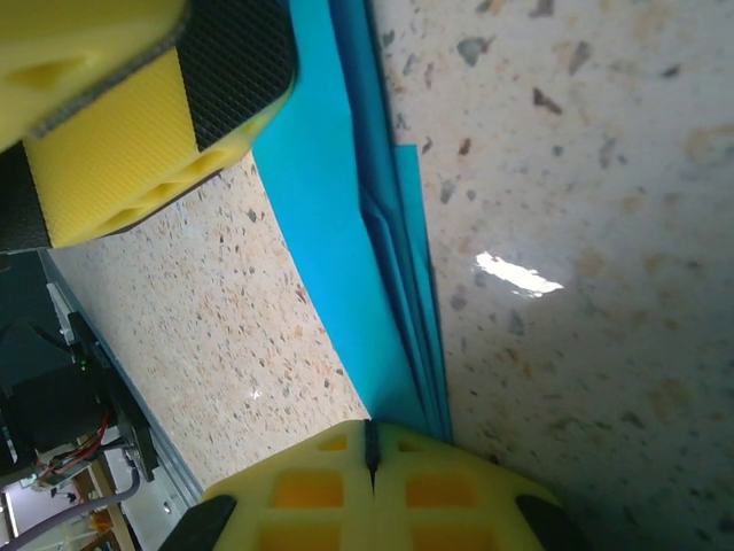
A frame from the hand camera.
The distance between the camera and the surface at (321, 410) comes out to 0.114m.
From the lens, the surface at (512, 530) is about 0.055m away.
Going straight from the surface at (321, 410) to the surface at (459, 149) covers 0.078m.
Measured from the camera, the surface at (196, 234) is 0.143m away.
The vector from the surface at (76, 338) to the surface at (512, 530) has a length of 0.506m.
Comparing the surface at (340, 158) and the surface at (76, 338), the more distant object is the surface at (76, 338).
The photo places the surface at (546, 451) at a depth of 0.065m.
